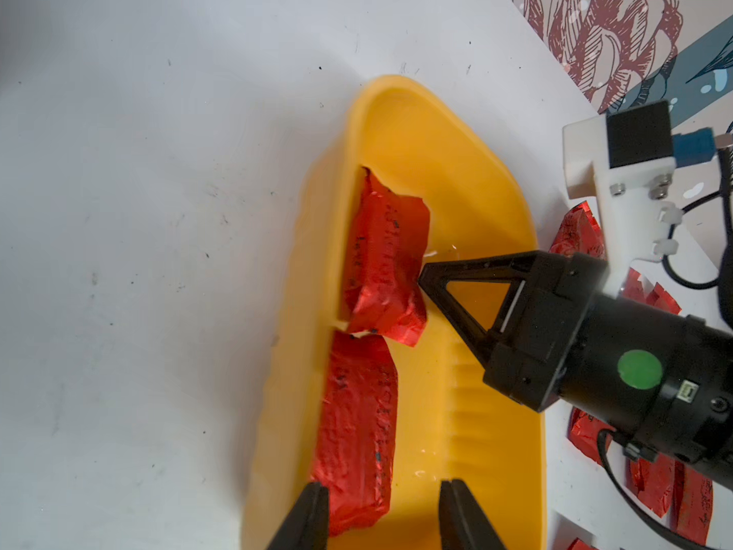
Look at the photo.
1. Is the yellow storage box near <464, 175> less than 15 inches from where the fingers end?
Yes.
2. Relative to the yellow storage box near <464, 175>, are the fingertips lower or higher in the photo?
Lower.
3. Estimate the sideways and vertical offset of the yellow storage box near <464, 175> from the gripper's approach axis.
Right by 2.0 inches and up by 2.1 inches.
